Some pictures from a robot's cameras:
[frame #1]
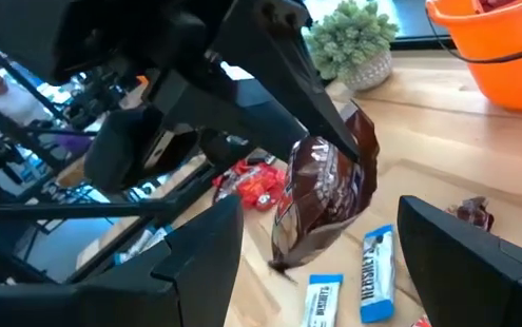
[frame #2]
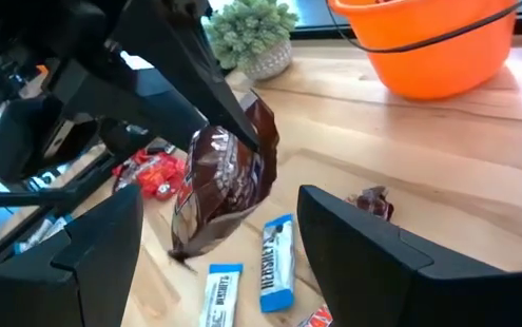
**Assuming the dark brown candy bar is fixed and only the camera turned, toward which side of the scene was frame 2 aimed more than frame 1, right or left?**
Right

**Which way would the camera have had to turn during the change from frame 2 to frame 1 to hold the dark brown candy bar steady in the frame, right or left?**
Right

